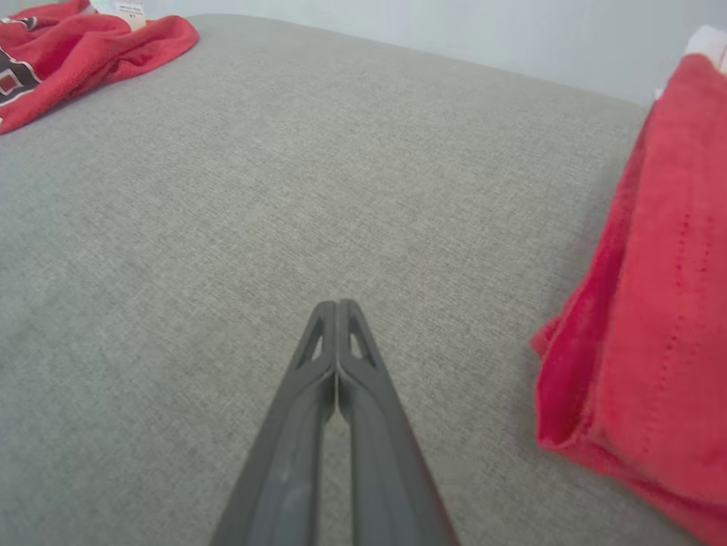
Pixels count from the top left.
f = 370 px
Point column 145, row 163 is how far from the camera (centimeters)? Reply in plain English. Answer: Point column 145, row 163 is at a depth of 21.5 cm.
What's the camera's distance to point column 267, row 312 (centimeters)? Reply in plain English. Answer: From where the picture was taken, point column 267, row 312 is about 14.3 cm away.
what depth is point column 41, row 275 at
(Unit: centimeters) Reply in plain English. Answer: Measured from the camera, point column 41, row 275 is 17.0 cm away.
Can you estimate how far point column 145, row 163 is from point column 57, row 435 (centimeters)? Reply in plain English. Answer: The segment joining point column 57, row 435 and point column 145, row 163 has a length of 15.5 cm.
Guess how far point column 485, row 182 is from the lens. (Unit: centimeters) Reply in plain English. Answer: Point column 485, row 182 has a depth from the camera of 18.2 cm.
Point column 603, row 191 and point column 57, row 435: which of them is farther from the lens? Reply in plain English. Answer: Given point column 603, row 191 and point column 57, row 435, the farther one from the lens is point column 603, row 191.
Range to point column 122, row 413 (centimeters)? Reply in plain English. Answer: Point column 122, row 413 sits 12.4 cm from the camera.
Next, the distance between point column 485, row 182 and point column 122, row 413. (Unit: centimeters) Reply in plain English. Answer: The Euclidean distance from point column 485, row 182 to point column 122, row 413 measures 18.2 cm.
